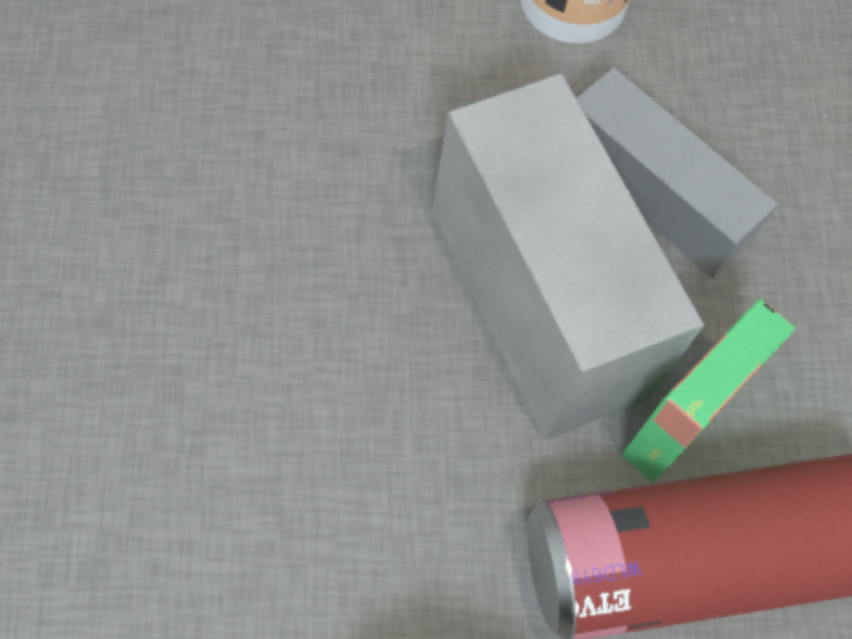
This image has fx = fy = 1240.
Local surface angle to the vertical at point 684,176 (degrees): 90 deg
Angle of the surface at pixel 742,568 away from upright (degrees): 59 deg
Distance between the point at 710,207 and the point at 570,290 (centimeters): 11 cm
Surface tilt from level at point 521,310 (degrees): 90 deg
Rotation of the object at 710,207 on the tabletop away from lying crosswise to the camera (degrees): 46 deg
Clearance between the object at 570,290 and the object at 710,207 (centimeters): 2 cm
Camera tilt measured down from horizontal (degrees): 67 deg
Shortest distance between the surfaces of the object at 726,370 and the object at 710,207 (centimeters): 4 cm
